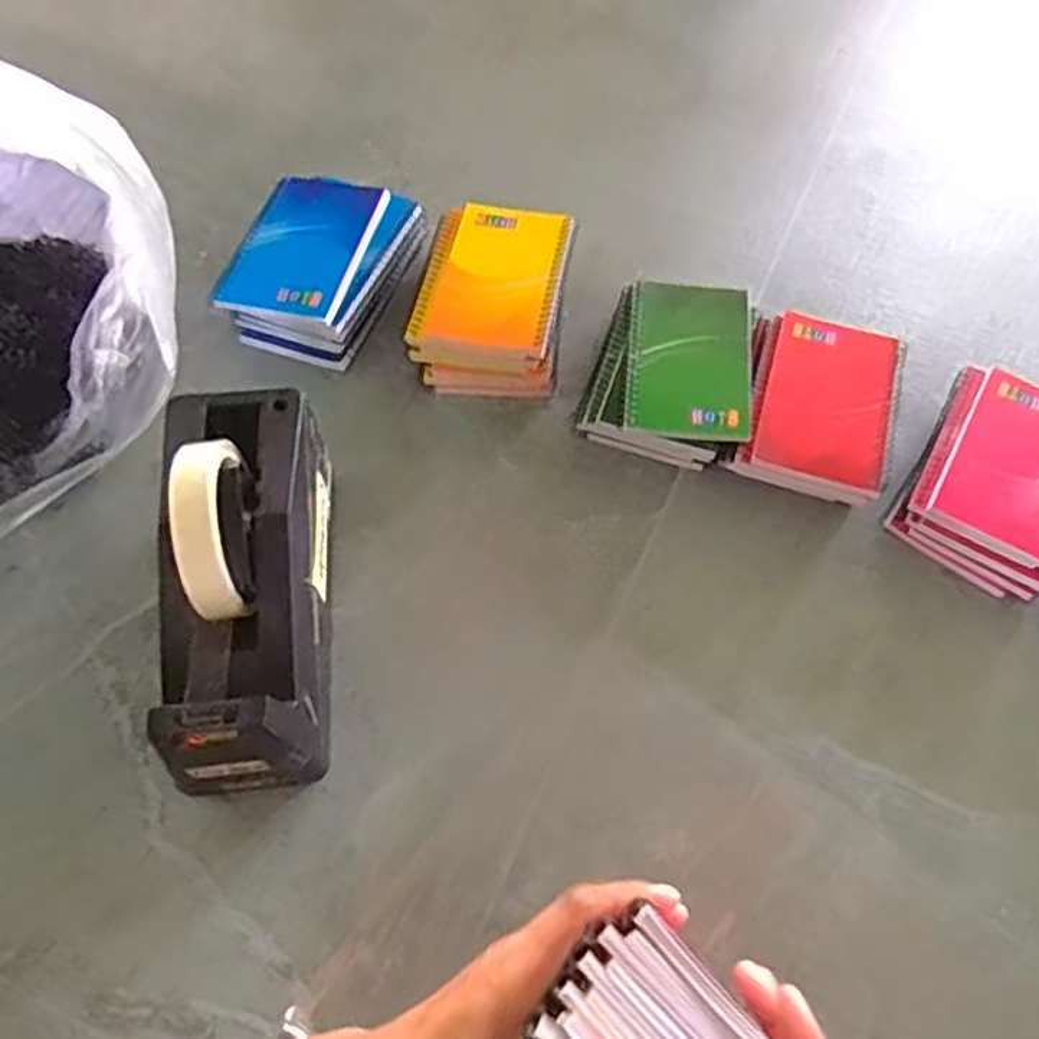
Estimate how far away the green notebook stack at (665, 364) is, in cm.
58.2
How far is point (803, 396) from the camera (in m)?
0.55
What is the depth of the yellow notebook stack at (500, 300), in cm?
60.6
